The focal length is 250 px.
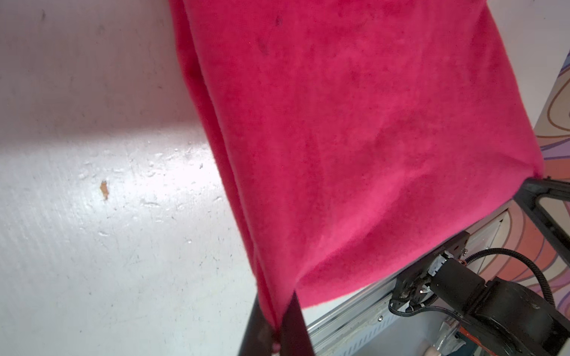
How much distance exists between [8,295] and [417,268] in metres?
0.443

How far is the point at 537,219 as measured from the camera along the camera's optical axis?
0.194 metres

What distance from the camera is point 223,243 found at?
180 millimetres

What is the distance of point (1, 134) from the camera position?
3.64 inches

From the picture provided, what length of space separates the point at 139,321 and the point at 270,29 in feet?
0.606

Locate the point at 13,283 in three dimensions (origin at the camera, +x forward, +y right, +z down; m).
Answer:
(0.118, -0.130, 0.047)

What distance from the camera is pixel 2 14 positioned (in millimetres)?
79

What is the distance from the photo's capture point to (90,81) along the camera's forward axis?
100 millimetres

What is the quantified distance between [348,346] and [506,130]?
13.17 inches

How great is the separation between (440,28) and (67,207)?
0.239 metres

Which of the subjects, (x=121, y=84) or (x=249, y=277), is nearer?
(x=121, y=84)

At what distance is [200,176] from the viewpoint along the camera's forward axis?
14.8 centimetres

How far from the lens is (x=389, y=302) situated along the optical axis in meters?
0.404

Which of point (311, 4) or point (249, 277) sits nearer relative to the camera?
point (311, 4)

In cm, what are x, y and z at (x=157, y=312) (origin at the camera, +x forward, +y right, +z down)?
(17.4, -8.7, 8.5)

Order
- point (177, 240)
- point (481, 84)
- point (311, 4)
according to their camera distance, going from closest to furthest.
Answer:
point (311, 4)
point (177, 240)
point (481, 84)

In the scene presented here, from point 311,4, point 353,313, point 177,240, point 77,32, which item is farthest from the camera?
point 353,313

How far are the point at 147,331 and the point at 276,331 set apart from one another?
0.146 metres

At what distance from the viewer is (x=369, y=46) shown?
0.135 m

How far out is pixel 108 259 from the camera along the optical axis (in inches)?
5.46

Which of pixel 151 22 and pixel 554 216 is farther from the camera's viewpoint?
pixel 554 216

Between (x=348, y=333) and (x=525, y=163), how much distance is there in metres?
0.289

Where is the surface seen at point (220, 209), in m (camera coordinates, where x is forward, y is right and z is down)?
(0.166, -0.043, 0.019)
